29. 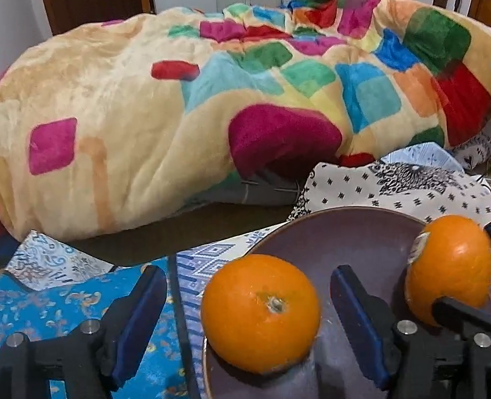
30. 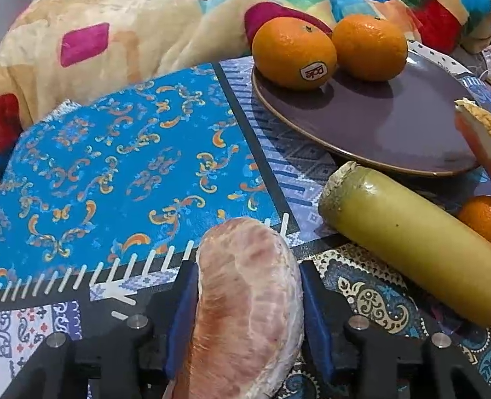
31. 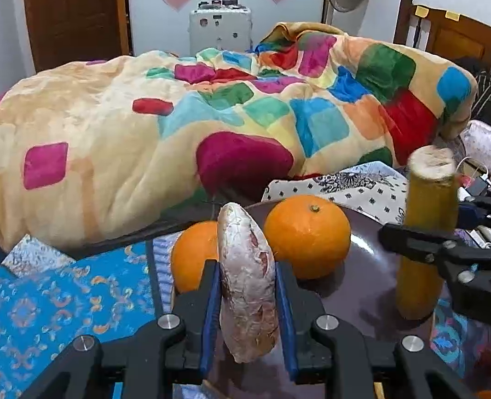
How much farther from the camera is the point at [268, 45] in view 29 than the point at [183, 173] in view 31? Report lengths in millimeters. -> 131 mm.
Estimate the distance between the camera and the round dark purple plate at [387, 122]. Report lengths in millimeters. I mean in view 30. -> 182 mm.
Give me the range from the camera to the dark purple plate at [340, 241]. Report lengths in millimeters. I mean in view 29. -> 190 mm.
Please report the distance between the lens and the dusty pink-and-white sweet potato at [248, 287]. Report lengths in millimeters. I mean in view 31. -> 108 mm.
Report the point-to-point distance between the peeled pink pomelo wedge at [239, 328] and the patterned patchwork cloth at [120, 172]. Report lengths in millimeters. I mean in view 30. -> 126 mm.
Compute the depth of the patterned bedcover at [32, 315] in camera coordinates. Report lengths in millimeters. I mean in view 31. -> 180 mm.
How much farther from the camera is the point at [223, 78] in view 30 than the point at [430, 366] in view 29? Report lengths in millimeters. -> 174 mm.
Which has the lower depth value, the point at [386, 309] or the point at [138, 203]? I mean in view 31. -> The point at [386, 309].
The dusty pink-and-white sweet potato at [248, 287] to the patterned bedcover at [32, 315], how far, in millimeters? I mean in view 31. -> 211 mm.
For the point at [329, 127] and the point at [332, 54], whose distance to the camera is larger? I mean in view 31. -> The point at [332, 54].
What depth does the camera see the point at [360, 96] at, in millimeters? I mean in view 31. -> 580 mm.
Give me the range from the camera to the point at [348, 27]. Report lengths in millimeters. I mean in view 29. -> 636 mm.
